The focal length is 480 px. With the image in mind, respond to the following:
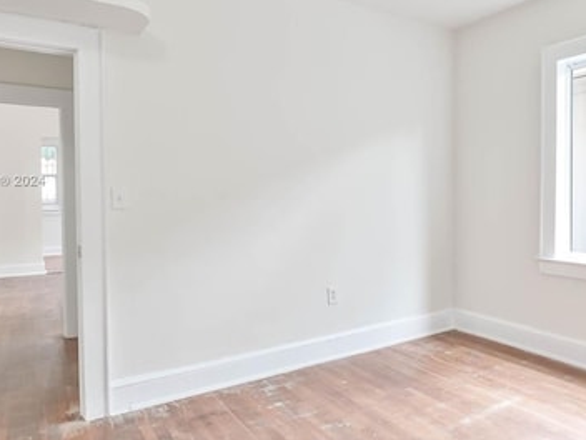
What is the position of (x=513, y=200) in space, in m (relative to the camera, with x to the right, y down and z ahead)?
(1.79, -0.16, 3.63)

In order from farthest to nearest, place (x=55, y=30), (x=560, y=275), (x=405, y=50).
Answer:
(x=405, y=50) → (x=560, y=275) → (x=55, y=30)

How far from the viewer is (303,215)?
350cm

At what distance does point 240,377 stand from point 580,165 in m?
2.88

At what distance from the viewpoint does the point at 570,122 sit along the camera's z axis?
329cm

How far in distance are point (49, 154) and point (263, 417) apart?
25.8 ft

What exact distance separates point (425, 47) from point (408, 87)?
422 millimetres

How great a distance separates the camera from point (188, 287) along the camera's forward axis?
3.14 meters

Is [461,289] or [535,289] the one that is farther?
[461,289]

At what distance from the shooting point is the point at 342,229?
368 centimetres

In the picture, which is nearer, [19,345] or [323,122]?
[323,122]

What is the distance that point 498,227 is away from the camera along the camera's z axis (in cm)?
379

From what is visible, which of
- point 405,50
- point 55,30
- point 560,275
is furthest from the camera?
point 405,50

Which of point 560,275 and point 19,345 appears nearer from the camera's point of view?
point 560,275

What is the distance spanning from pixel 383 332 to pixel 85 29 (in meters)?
2.95

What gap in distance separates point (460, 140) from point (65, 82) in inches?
138

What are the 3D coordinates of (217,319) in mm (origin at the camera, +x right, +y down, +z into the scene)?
(-460, 625, 3243)

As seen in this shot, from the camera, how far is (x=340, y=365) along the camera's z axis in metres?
3.53

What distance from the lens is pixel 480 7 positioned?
3.51 meters

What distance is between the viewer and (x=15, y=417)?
3.04 m

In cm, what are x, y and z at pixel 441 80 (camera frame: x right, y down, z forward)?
(136, -127, 408)

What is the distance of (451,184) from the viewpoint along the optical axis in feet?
13.8

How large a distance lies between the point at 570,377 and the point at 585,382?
0.34 ft
